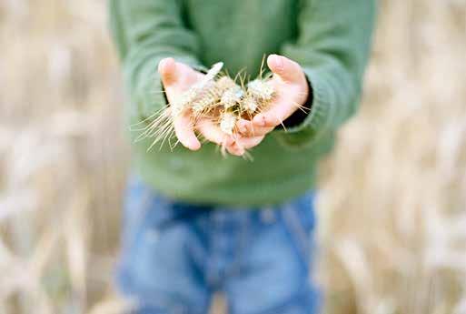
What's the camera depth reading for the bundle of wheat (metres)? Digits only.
0.8
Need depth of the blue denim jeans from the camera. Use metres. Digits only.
1.3
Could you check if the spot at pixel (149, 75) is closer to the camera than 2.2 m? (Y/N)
Y
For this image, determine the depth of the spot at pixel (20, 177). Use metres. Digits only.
1.4
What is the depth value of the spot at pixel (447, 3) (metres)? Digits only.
1.6
